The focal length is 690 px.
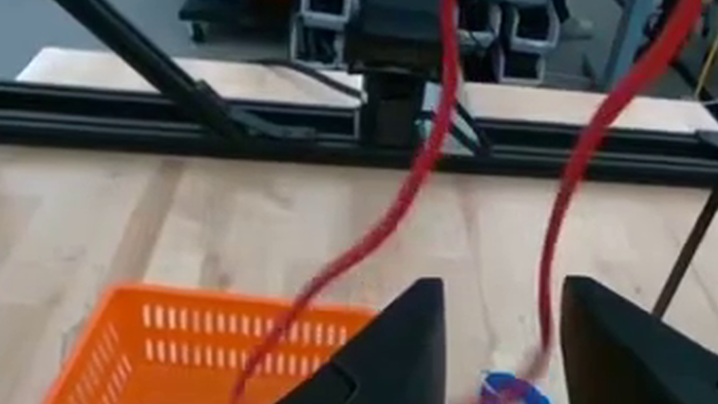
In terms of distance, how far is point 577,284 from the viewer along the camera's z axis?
102 millimetres

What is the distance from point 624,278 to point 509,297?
0.100m

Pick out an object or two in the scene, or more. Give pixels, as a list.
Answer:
- red rubber band (602, 121)

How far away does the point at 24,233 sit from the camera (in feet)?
1.694

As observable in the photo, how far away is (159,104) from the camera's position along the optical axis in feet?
2.070

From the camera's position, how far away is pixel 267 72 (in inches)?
28.52

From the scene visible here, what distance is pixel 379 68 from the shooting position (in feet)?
1.868

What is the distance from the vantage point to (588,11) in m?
3.010

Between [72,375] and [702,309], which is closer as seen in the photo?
[72,375]

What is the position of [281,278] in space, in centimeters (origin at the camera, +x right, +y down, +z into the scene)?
(-5.3, 5.4, 49.6)

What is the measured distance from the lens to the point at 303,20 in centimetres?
223.0

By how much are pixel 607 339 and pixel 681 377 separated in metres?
0.013

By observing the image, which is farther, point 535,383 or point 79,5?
point 79,5

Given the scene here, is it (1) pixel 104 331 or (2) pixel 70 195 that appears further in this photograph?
(2) pixel 70 195

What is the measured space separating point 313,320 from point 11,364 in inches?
7.08

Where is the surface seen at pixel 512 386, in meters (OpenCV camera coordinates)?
(0.096, 0.115, 0.421)

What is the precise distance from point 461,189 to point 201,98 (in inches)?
9.22

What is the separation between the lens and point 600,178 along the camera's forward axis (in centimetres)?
62.8
